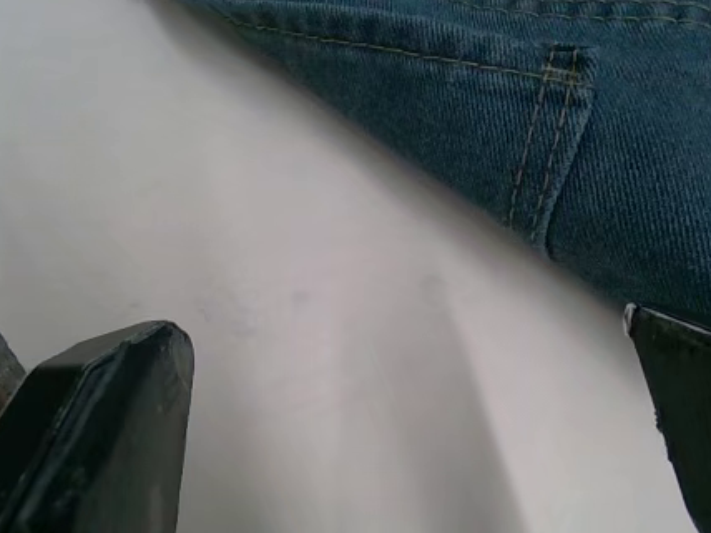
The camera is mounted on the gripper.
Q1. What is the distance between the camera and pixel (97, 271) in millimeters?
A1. 153

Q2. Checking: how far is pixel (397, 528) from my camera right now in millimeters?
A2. 132

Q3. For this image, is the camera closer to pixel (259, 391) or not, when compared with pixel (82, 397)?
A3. Nope

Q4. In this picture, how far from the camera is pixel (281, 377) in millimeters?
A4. 146

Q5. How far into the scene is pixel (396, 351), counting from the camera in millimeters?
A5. 151

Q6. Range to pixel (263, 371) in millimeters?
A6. 146

